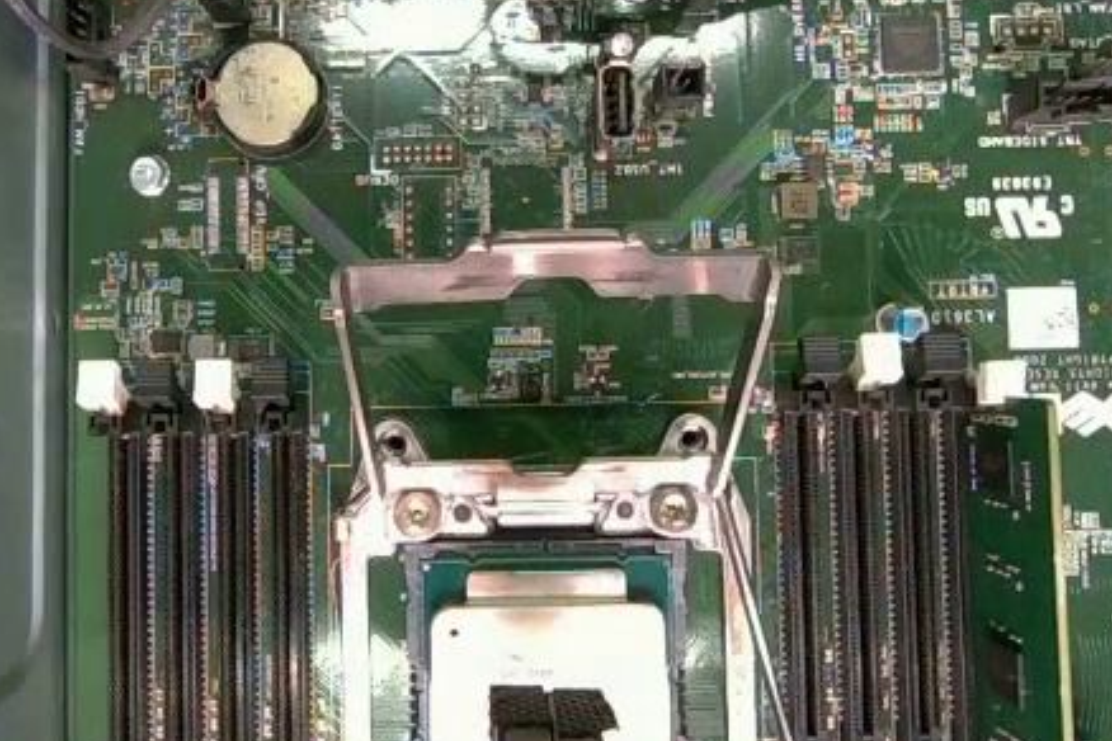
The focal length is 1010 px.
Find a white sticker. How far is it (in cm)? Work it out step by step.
Position in the image: (1044, 321)
Edge pixels: (1006, 319), (1077, 316)
Apparent size = sqrt((1077 - 1006)**2 + (319 - 316)**2) = 71 px
Physical size ~ 1.3 cm
Distance from the camera = focal length * physical size / apparent size = 1010 * 1.3 / 71 = 18.5 cm
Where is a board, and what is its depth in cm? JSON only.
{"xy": [971, 150], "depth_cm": 19.0}
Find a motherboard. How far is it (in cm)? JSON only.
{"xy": [976, 544], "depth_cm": 17.7}
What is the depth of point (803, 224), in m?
0.190
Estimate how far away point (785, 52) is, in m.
0.192
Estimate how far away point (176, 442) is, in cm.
18.6
